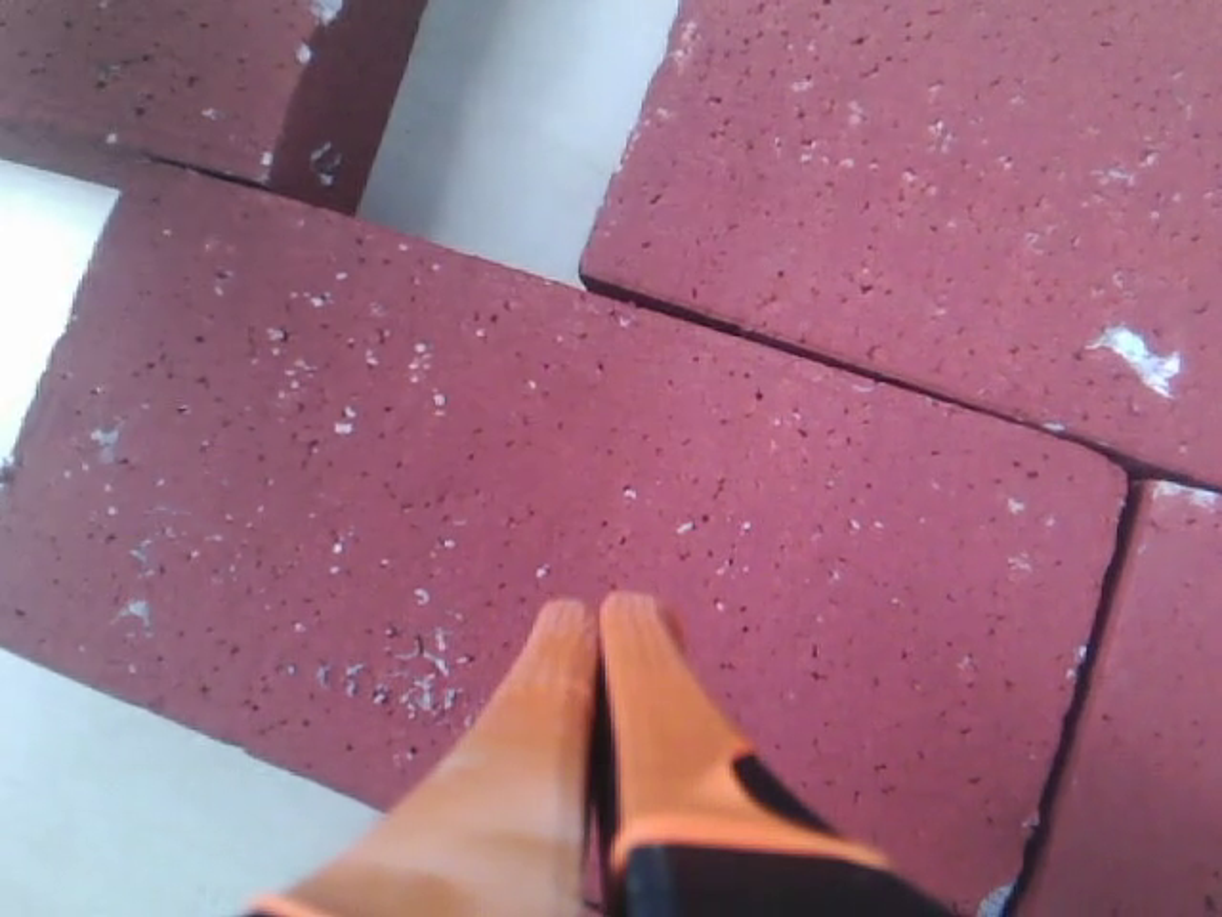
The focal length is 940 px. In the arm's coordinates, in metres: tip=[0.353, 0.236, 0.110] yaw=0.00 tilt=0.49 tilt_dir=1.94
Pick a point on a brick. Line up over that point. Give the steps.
Brick: pixel (1135, 839)
Spot straight below the gripper: (668, 609)
Error right in the picture: about 0.088 m
Error up in the picture: about -0.039 m
Picture right, in the arm's axes = (cos(yaw), sin(yaw)) = (cos(0.00), sin(0.00)) = (1.000, 0.000)
Picture up, in the arm's axes = (-sin(yaw), cos(yaw)) = (0.000, 1.000)
Move = error right * picture right + error up * picture up = 0.088 * (1.000, 0.000) + (-0.039) * (0.000, 1.000) = (0.088, -0.039) m
Target = tip + move = (0.353, 0.236) + (0.088, -0.039) = (0.441, 0.197) m
Distance to move = sqrt(0.088^2 + (-0.039)^2) = 0.096 m
Already lined up (within 0.02 m)? 0.096 >= 0.02, so no
